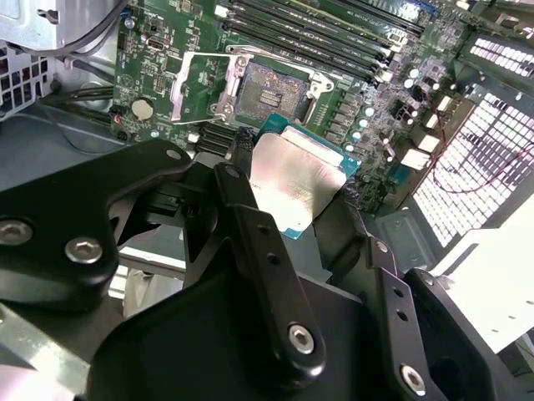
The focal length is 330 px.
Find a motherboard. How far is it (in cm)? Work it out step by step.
Position in the image: (355, 70)
Opposite edges: (123, 24), (431, 114)
Apparent size = √((431 − 123)² + (114 − 24)²) = 321 px
Real size ≈ 28.7 cm
Depth = focal length × real size ÷ apparent size = 330 × 28.7 ÷ 321 = 29.5 cm
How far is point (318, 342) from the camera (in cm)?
6.4
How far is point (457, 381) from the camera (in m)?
0.085
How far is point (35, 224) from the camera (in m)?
0.063
